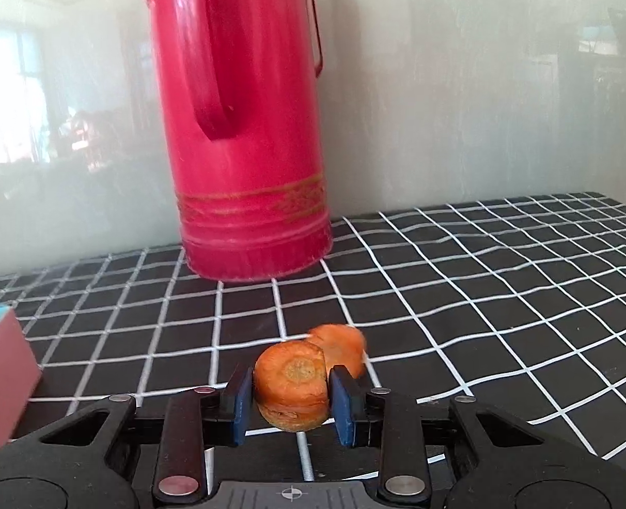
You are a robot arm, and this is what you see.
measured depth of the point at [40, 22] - 0.314 metres.
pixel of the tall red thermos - [241, 131]
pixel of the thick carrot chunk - [291, 392]
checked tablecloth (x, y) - [499, 286]
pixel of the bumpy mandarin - Bumpy mandarin not visible.
